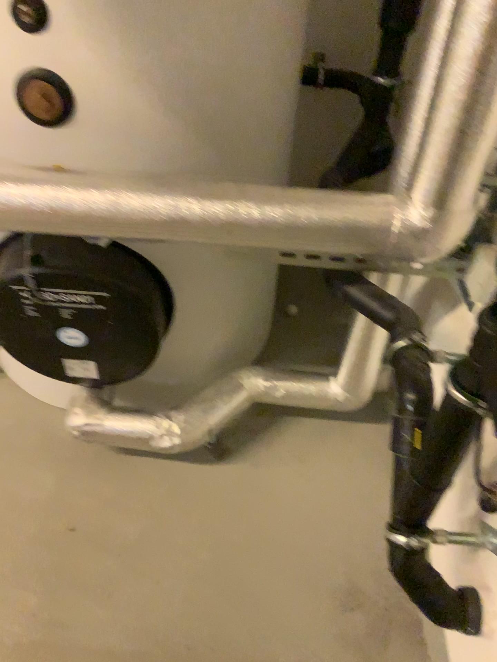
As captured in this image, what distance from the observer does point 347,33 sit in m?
1.95

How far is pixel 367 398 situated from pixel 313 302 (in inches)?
19.6

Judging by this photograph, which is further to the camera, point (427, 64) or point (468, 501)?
point (468, 501)

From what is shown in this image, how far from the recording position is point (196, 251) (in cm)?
134

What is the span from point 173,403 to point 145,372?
12 centimetres

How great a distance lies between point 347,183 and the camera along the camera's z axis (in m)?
1.62

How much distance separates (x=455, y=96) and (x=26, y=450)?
51.9 inches

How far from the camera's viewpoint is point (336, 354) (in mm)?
1804

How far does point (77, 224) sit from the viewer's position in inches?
37.9

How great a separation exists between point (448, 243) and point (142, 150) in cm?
60

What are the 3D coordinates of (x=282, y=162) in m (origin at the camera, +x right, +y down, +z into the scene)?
(0.08, -0.39, 1.34)

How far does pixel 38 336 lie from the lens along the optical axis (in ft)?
4.24

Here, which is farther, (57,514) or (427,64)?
(57,514)

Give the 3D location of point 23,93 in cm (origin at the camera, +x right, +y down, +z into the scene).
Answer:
(-40, -41, 99)

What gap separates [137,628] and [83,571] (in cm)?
18

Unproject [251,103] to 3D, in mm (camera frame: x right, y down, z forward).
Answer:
(8, -460, 1149)

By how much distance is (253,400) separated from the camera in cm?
152

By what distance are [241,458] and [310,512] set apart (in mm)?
239

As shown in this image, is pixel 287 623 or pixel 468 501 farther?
pixel 287 623

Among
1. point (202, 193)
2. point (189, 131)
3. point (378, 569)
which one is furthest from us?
point (378, 569)

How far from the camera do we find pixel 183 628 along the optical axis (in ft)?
3.90

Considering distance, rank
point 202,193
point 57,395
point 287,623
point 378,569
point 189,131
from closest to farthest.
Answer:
point 202,193 → point 189,131 → point 287,623 → point 378,569 → point 57,395

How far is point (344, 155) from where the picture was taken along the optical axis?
150cm
